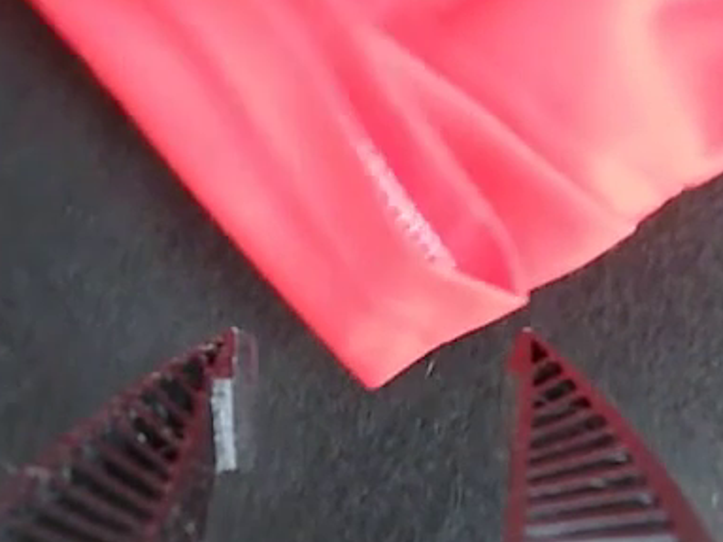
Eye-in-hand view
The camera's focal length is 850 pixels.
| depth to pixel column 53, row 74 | 16 cm |
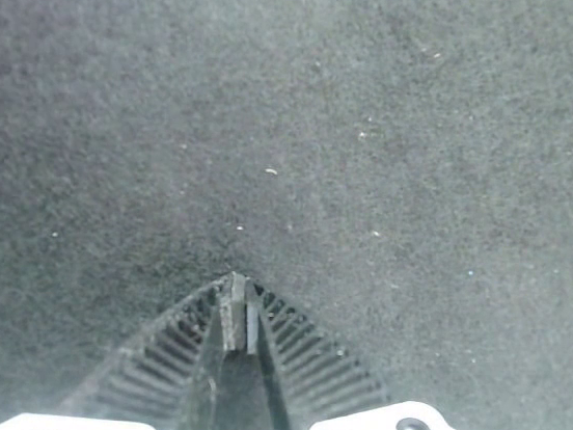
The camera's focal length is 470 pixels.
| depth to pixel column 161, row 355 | 9 cm |
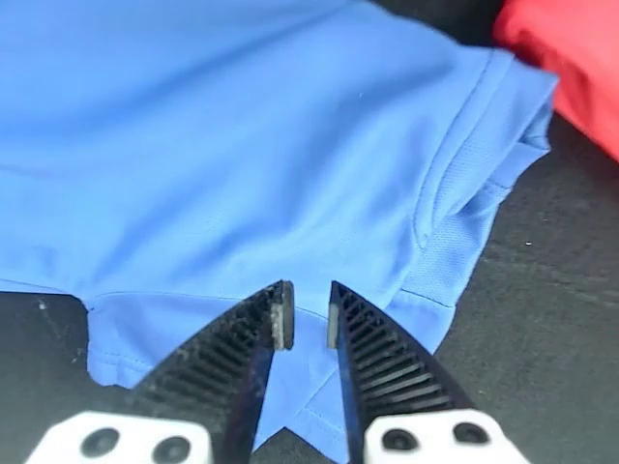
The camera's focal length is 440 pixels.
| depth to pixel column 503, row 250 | 21 cm |
